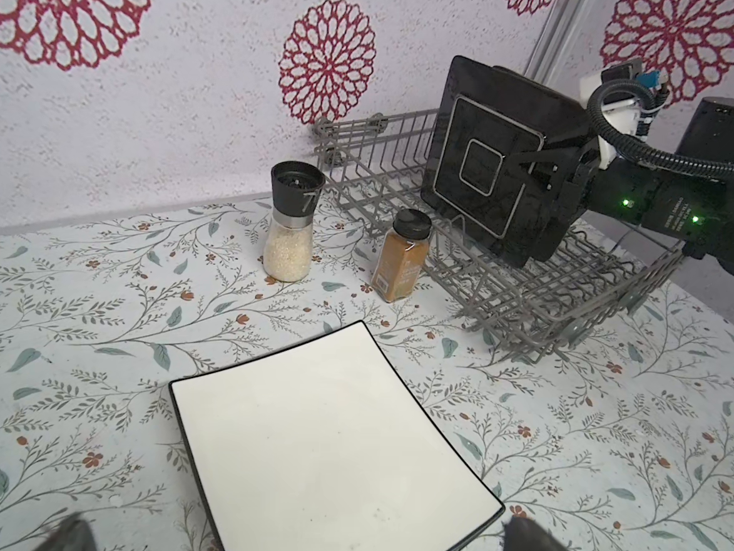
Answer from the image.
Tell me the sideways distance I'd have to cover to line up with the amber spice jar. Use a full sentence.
The left/right gap between the gripper fingers and the amber spice jar measures 12 centimetres to the right.
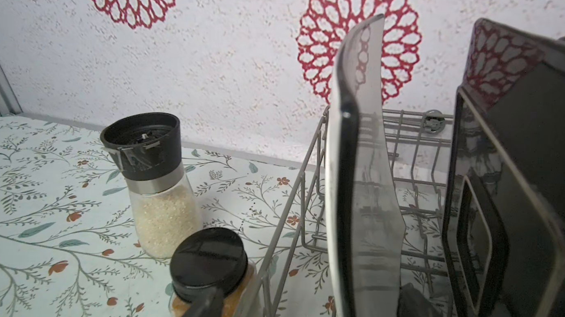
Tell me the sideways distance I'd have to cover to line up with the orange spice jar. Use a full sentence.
The left/right gap between the gripper fingers and the orange spice jar measures 6 centimetres to the left.
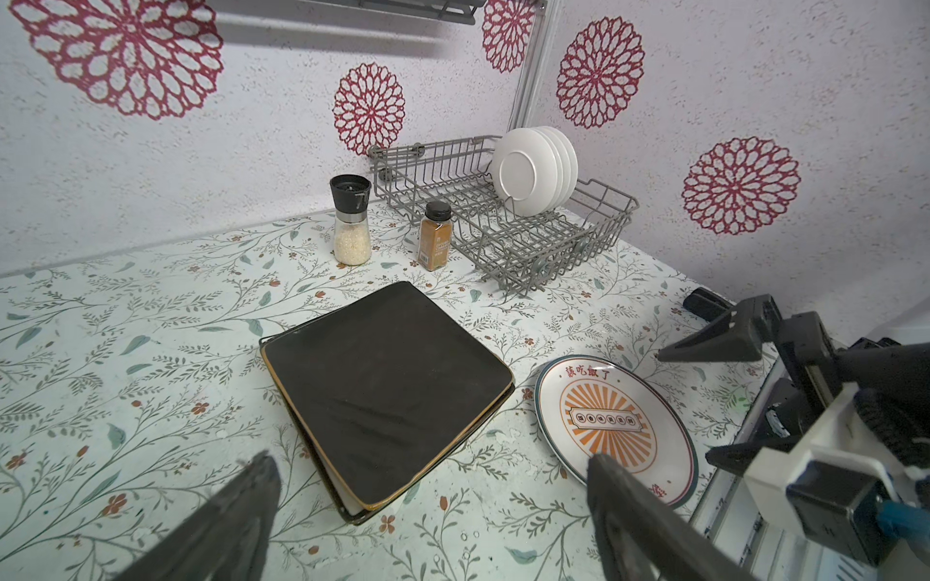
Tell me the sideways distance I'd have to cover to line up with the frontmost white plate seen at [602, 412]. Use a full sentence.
The left/right gap between the gripper fingers and the frontmost white plate seen at [602, 412] measures 21 centimetres to the right.
